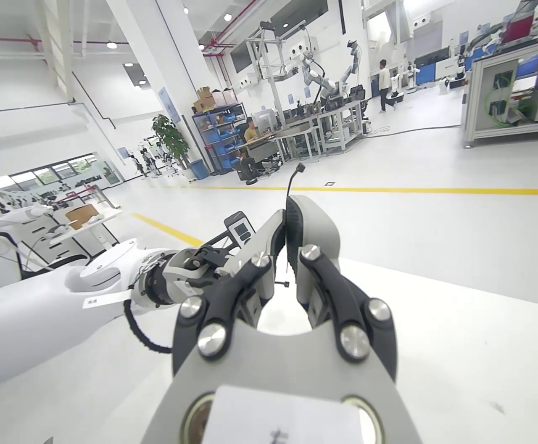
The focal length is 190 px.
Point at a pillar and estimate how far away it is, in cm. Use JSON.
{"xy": [157, 30], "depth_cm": 400.1}
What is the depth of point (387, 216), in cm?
169.0
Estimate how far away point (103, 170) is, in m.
5.610
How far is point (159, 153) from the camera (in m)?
6.001
